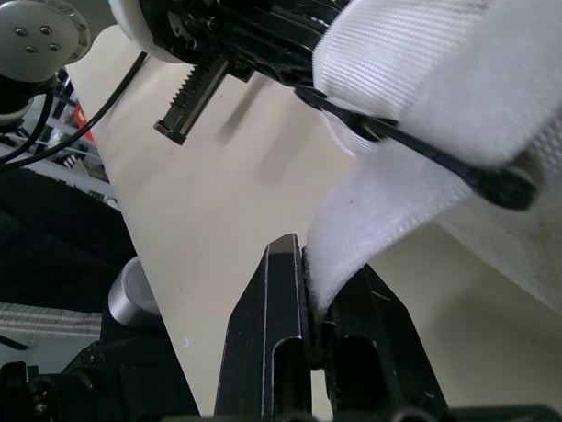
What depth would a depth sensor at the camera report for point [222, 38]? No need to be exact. 0.13 m
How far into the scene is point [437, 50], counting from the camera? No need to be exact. 0.07 m
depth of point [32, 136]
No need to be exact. 0.27 m
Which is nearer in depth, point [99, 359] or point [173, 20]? point [173, 20]
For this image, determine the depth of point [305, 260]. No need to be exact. 0.07 m
